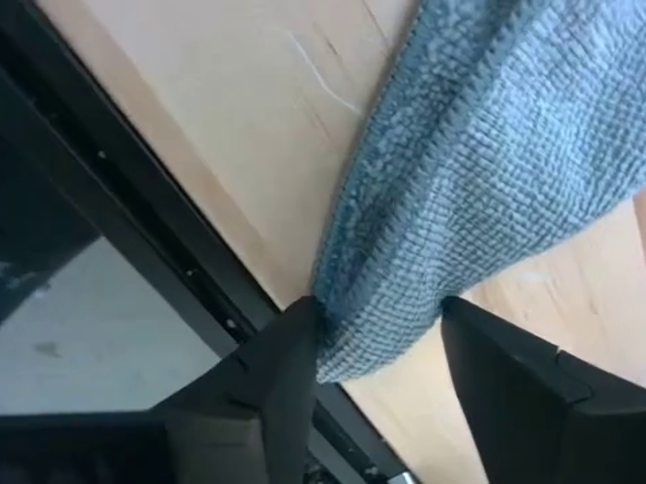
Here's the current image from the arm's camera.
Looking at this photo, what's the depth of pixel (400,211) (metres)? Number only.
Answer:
0.097
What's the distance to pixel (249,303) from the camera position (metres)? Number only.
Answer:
0.114
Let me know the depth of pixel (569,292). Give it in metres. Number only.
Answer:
0.130
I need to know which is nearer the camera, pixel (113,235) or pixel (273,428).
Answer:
pixel (273,428)
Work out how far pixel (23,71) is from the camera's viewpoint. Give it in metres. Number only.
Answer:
0.086
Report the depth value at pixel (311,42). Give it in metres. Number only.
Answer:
0.090
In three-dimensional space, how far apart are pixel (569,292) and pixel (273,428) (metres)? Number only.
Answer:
0.108
